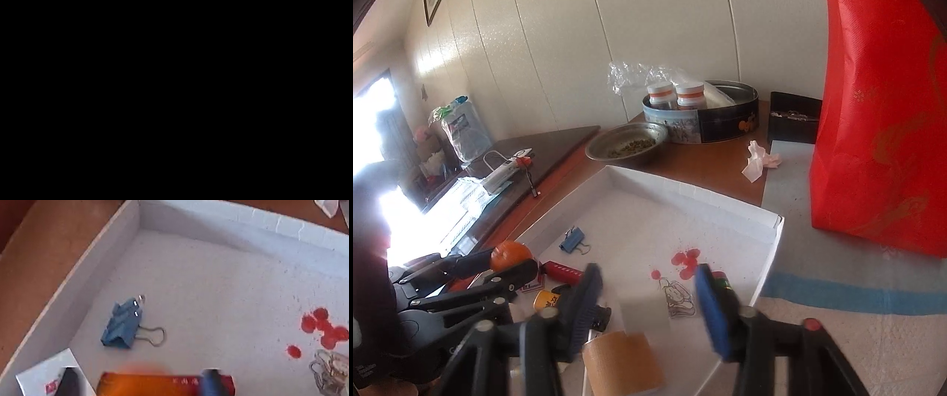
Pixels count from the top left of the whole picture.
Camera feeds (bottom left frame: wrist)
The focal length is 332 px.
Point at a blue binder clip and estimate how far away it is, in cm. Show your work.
Location: (125, 319)
Edge pixels: (130, 299), (133, 340)
Size in pixels = sqrt((133 - 130)^2 + (340 - 299)^2) = 41 px
Actual size ≈ 2.8 cm
Distance = focal length * actual size / size in pixels = 332 * 2.8 / 41 = 22.7 cm
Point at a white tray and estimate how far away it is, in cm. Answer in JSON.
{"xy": [251, 217], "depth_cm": 25.2}
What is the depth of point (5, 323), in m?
0.23
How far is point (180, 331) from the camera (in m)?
0.23
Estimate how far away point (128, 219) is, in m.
0.27
